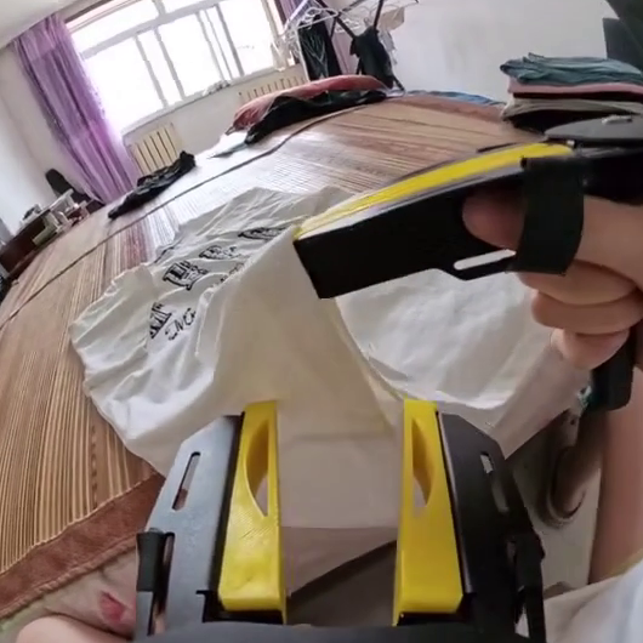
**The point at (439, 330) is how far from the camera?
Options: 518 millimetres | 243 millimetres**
518 millimetres

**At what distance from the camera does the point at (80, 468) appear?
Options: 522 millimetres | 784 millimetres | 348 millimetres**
522 millimetres

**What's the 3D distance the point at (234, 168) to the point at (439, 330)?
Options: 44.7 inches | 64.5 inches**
64.5 inches

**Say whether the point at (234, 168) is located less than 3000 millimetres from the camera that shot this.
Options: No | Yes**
Yes

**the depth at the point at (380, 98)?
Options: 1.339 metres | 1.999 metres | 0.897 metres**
1.999 metres

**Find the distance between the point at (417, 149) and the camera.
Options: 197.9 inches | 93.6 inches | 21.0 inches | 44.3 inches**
44.3 inches

